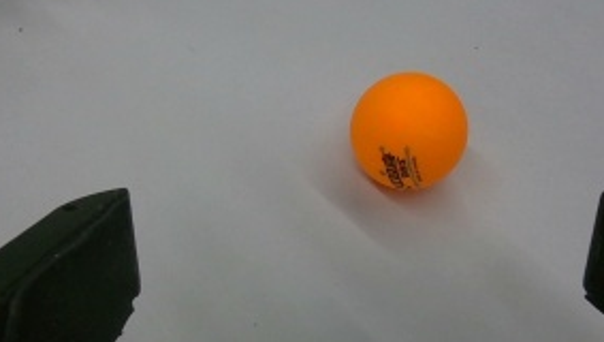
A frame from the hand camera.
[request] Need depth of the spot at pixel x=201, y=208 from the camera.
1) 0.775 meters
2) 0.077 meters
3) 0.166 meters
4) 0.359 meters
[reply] 3
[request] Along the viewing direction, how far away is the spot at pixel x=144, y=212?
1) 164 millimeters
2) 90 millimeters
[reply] 1
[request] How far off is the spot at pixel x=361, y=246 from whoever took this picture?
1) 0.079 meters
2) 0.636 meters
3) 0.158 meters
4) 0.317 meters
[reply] 3
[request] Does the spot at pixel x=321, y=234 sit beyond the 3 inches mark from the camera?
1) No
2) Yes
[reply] 2
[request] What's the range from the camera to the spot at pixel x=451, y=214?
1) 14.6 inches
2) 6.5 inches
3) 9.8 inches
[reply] 2
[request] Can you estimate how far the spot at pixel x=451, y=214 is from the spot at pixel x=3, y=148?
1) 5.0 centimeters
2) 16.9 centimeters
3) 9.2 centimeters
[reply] 2
